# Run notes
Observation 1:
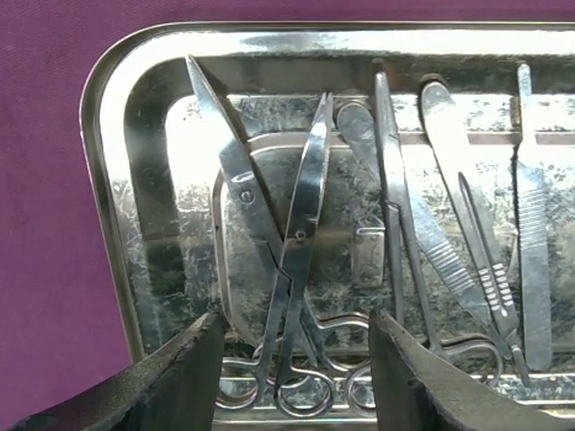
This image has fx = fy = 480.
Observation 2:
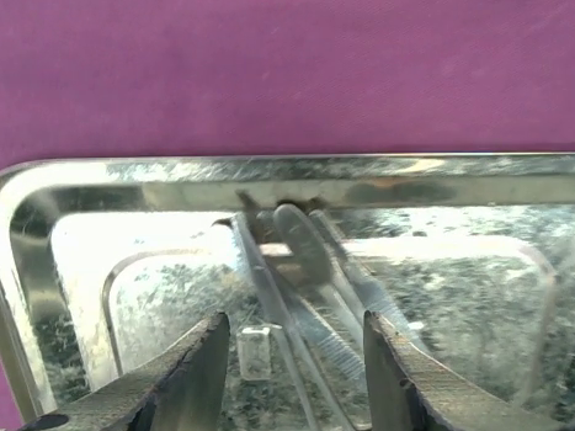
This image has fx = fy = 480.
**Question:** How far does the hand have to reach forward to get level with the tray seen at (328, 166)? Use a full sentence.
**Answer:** Moving straight along its axis, the tool tip reaches the level of the tray seen at (328, 166) after 44 millimetres.

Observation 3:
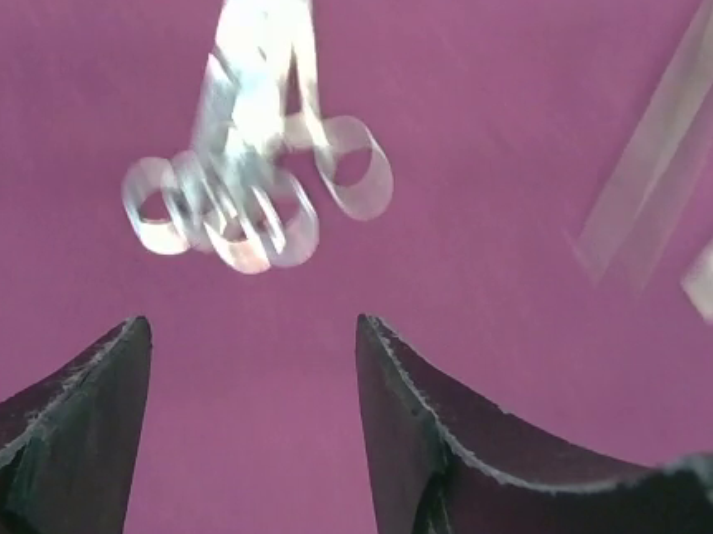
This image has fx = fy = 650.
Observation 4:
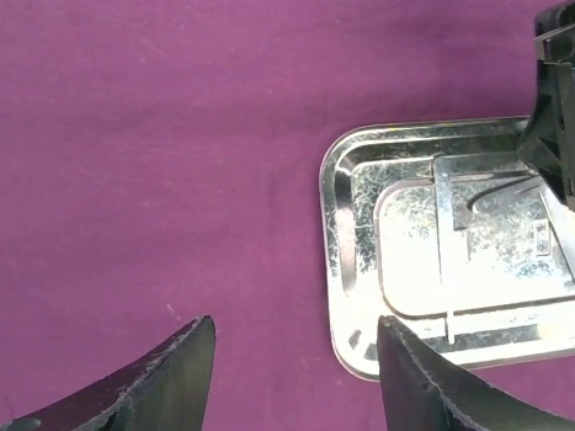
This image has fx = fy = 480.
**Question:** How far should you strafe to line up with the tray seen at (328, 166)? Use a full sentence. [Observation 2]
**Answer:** The lateral offset of the tray seen at (328, 166) from the gripper fingertips is 10 millimetres right.

